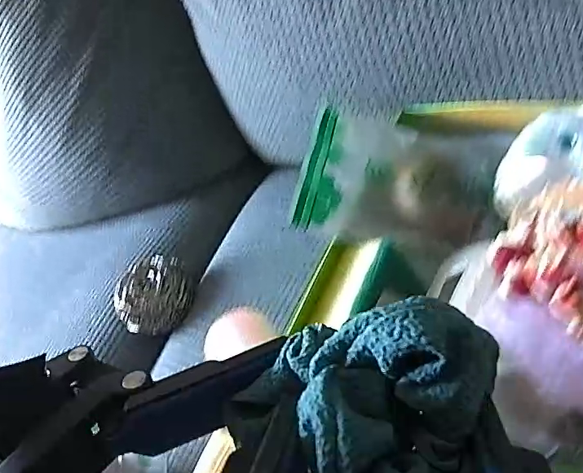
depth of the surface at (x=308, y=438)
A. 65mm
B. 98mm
B. 98mm
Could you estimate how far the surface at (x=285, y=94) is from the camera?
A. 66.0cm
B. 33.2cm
B. 33.2cm
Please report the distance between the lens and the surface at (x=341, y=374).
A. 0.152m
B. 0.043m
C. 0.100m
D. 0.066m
C. 0.100m
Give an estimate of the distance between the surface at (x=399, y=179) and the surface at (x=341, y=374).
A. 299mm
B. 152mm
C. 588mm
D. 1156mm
B. 152mm
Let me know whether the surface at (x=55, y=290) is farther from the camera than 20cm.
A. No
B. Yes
B. Yes
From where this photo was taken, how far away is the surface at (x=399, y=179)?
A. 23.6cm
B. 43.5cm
A. 23.6cm
